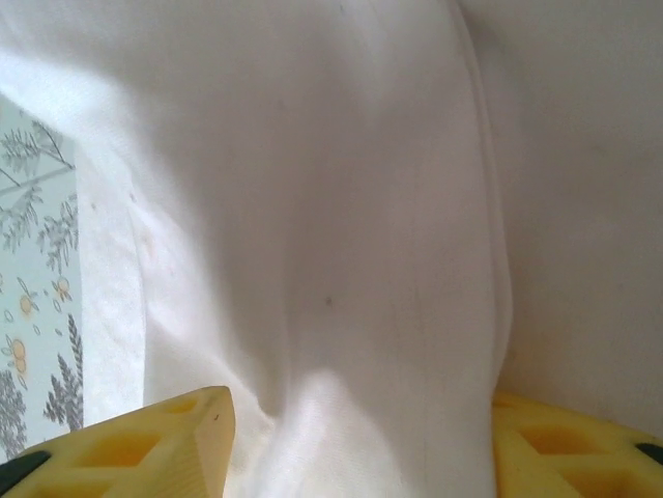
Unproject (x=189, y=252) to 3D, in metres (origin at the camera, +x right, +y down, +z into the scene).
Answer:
(-0.049, 0.001, 0.135)

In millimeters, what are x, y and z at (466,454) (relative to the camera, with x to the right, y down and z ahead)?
(27, 41, 81)

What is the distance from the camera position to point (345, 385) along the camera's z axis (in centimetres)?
10.4

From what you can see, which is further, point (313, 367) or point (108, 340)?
point (108, 340)

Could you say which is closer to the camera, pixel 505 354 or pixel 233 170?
pixel 505 354

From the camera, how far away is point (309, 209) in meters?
0.11

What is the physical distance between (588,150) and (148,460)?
0.10 m

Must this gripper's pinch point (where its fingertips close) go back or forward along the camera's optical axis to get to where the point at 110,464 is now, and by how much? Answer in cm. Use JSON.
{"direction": "back", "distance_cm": 2.3}

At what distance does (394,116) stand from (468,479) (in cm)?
8.1

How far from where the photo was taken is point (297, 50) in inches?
4.43

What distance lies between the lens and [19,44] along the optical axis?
0.17 metres

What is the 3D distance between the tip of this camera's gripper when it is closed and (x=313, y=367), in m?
0.02

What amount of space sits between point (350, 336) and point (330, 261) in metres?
0.02

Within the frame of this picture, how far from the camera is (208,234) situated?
13.1 cm

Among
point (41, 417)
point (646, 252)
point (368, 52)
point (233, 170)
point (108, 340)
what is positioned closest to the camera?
point (646, 252)

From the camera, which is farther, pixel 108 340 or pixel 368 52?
pixel 108 340

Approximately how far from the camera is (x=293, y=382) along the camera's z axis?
4.52 inches

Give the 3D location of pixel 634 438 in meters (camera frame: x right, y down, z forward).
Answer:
(0.049, 0.031, 0.065)

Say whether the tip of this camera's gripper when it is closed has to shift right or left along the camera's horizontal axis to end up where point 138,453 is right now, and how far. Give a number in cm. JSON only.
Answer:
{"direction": "left", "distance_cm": 3.6}

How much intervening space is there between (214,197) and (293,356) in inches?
2.21

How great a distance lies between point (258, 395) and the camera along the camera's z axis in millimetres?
122

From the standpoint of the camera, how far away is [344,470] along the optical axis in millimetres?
104

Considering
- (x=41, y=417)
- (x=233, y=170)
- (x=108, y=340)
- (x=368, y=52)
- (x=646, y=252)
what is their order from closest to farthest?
(x=646, y=252) < (x=368, y=52) < (x=233, y=170) < (x=108, y=340) < (x=41, y=417)

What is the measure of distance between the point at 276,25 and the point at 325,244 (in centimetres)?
6.5

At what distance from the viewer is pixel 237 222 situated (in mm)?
127

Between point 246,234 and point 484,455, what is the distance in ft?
0.28

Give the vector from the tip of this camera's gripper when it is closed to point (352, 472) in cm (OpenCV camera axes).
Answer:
(0.3, 2.1, 0.9)
